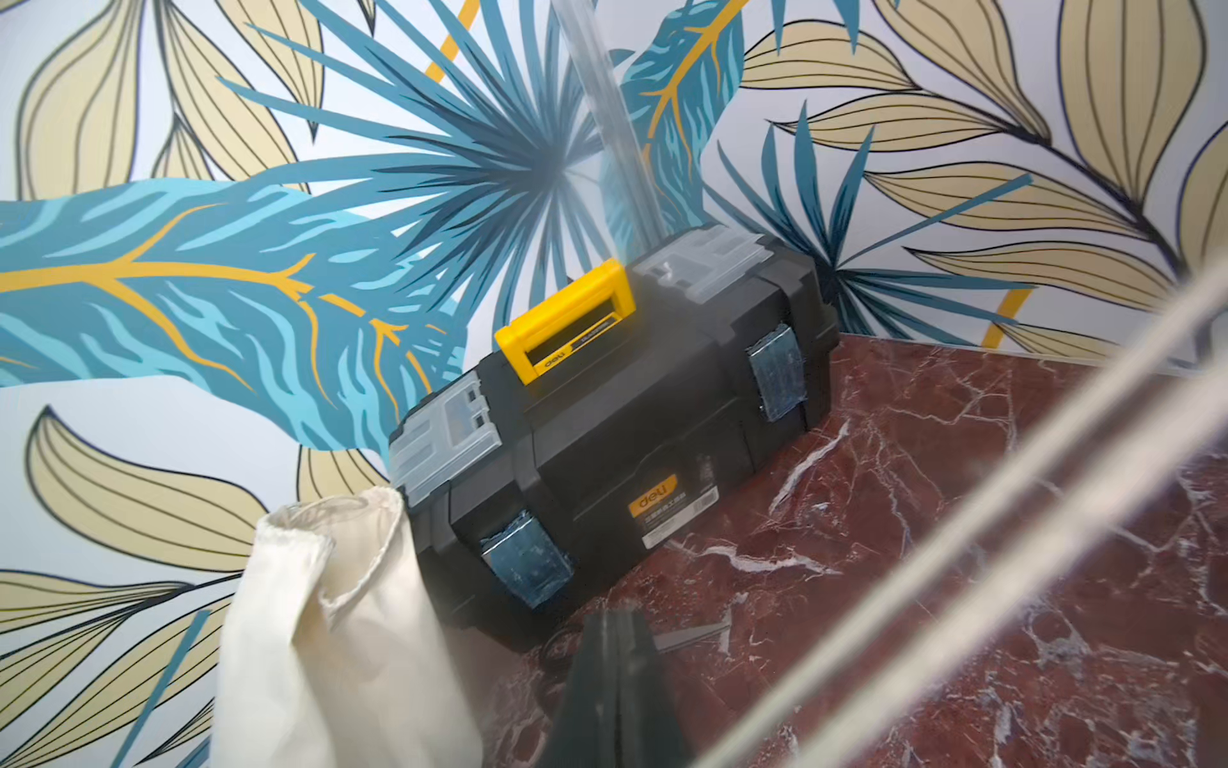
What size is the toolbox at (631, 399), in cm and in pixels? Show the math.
Real span: about 38.1 cm
Edges: (420, 564), (810, 260)
Span in pixels = sqrt((810 - 420)^2 + (564 - 260)^2) = 494 px
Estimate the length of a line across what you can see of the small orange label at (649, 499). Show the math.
Real span: about 4.9 cm
Edges: (631, 513), (677, 480)
Span in pixels = sqrt((677 - 631)^2 + (513 - 480)^2) = 57 px
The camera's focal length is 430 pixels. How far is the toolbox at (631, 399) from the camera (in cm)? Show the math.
Depth = focal length * real span / span in pixels = 430 * 38.1 / 494 = 33.2 cm
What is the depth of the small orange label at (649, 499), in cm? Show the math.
Depth = focal length * real span / span in pixels = 430 * 4.9 / 57 = 37.0 cm
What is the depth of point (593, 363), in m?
0.366
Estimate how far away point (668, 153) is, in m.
0.611
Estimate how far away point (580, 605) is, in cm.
40.9
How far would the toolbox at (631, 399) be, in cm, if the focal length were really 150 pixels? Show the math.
Depth = focal length * real span / span in pixels = 150 * 38.1 / 494 = 11.6 cm
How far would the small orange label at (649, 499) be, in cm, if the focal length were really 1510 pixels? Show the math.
Depth = focal length * real span / span in pixels = 1510 * 4.9 / 57 = 129.8 cm
